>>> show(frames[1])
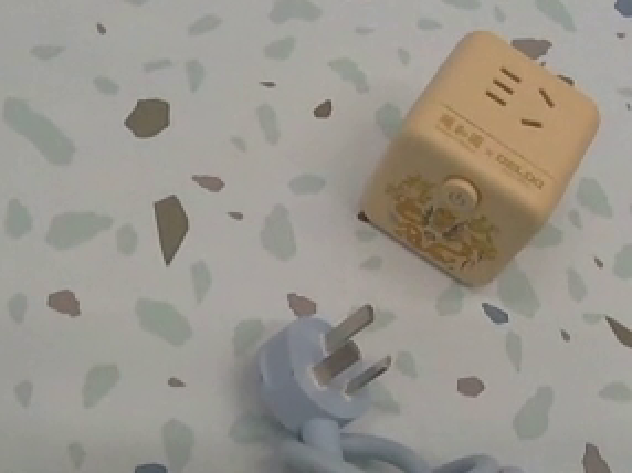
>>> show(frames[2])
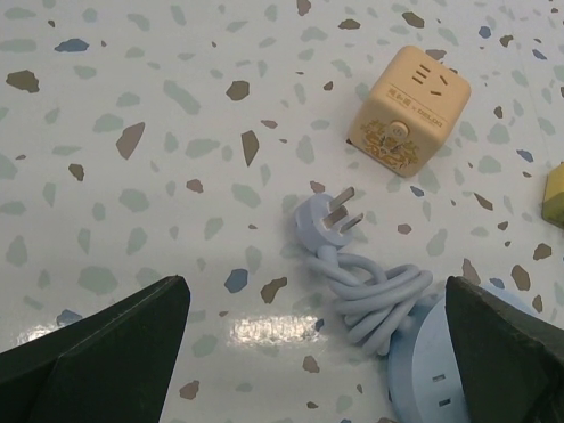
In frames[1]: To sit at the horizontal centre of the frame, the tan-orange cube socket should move left.
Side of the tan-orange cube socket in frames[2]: right.
